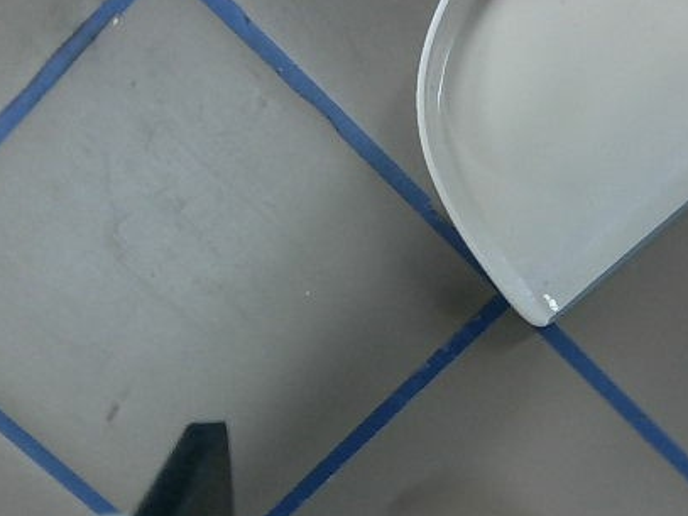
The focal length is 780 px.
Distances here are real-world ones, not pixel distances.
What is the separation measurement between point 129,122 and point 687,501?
0.35m

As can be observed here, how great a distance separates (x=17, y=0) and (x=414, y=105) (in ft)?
0.66

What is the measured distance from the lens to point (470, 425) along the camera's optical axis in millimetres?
409

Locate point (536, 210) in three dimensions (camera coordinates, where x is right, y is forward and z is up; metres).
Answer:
(0.099, 0.395, 0.024)

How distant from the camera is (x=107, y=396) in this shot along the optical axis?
0.42 metres

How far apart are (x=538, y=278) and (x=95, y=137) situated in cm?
23.4

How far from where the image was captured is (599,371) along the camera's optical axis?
0.40 m

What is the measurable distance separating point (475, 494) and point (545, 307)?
0.11m

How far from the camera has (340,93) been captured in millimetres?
393

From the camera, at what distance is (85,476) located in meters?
0.42

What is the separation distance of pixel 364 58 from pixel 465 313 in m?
0.14

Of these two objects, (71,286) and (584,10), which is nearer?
(584,10)

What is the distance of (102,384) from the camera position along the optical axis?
1.365 feet

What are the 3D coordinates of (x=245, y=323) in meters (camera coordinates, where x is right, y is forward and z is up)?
(-0.050, 0.408, -0.034)

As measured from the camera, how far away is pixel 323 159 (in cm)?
39.7

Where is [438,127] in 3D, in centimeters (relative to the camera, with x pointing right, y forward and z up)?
(4.8, 39.3, 6.6)

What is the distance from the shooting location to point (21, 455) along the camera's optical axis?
42.4cm

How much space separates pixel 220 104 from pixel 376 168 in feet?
0.27

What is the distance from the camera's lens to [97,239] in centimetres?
40.7
